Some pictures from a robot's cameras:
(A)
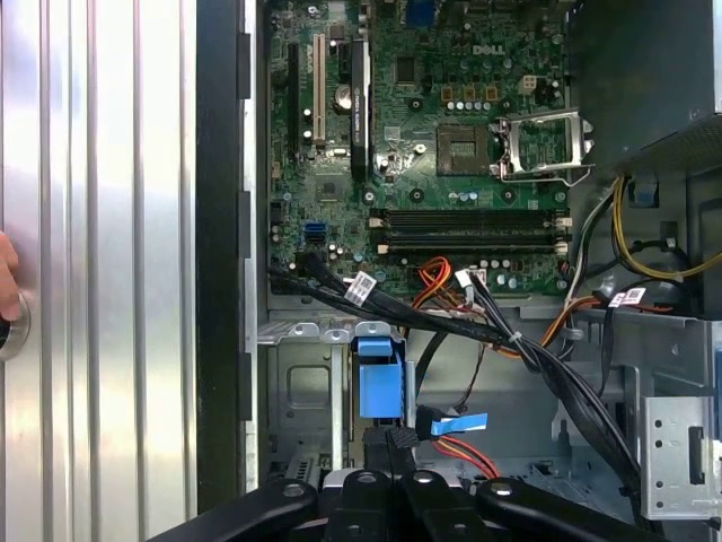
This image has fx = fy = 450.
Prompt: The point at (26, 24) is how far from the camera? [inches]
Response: About 14.9in.

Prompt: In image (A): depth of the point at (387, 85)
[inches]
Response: About 14.5in.

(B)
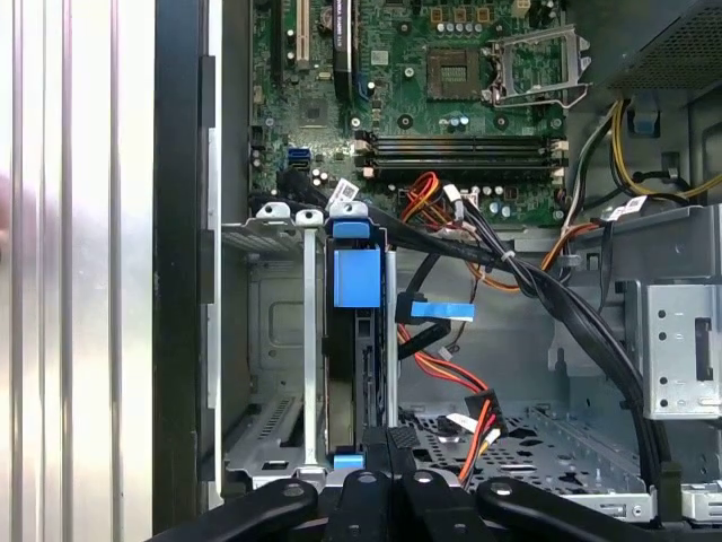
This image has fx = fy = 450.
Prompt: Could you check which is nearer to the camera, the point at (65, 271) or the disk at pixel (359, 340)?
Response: The disk at pixel (359, 340).

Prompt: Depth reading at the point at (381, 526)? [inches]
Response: About 3.5in.

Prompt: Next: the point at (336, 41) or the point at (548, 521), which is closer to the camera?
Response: The point at (548, 521).

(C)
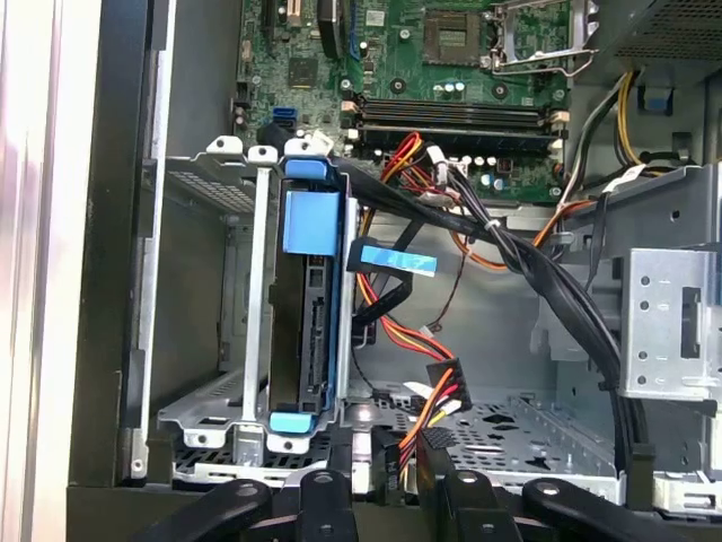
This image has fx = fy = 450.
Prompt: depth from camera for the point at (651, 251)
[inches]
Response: About 7.0in.

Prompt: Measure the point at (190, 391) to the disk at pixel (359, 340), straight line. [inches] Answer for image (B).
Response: About 3.0in.

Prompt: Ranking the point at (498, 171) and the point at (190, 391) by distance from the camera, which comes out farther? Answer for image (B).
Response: The point at (498, 171).

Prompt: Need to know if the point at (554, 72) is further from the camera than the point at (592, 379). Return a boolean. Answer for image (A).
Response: True

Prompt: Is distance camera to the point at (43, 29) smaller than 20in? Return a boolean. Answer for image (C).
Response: True

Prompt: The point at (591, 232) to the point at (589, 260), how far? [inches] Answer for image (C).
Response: About 0.8in.

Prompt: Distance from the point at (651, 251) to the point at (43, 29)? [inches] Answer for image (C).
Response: About 17.7in.

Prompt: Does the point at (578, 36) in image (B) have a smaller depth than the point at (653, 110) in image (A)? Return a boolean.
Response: False

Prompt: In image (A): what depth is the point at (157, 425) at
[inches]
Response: About 14.8in.

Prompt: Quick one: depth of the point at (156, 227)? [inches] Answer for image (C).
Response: About 7.0in.

